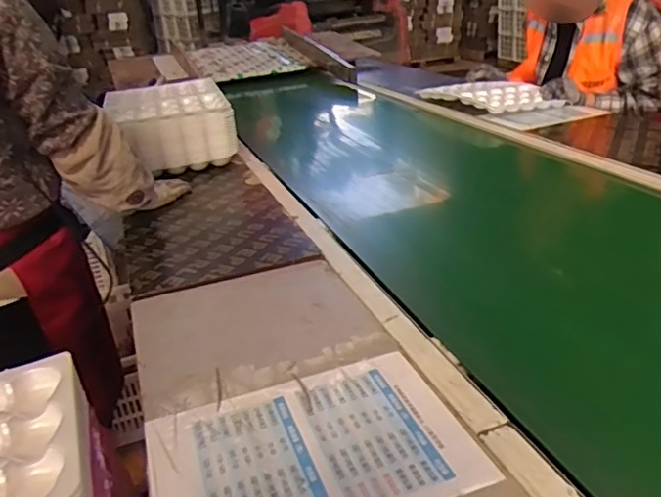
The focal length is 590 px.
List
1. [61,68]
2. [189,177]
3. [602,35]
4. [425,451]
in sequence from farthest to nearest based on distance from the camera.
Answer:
[602,35]
[189,177]
[61,68]
[425,451]

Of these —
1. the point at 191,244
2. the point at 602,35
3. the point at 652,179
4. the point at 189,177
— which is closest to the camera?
the point at 191,244

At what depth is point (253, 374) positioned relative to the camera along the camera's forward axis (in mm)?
674

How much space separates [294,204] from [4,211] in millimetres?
514

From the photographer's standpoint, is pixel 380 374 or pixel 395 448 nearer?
pixel 395 448

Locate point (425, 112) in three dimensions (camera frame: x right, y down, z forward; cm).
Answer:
(32.5, -46.5, 200.0)

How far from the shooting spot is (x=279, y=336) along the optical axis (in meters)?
0.743

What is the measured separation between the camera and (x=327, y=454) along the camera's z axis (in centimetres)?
54.5

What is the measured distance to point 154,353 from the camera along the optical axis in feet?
2.358

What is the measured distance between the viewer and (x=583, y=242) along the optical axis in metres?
1.896

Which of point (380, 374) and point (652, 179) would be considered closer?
point (380, 374)

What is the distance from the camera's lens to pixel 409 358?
2.248 feet

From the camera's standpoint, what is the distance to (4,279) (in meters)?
0.921

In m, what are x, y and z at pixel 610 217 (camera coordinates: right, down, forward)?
(0.892, -0.098, 1.867)

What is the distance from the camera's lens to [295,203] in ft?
3.891

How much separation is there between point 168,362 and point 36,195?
43.9 centimetres

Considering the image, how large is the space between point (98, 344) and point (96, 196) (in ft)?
0.870

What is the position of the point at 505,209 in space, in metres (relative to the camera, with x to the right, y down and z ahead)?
(0.608, -0.134, 2.041)

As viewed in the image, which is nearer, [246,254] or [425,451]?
[425,451]

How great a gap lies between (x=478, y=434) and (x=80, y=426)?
39.5 cm

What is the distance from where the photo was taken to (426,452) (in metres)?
0.540

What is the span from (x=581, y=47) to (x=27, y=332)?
1.710 meters

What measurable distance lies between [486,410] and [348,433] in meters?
0.141
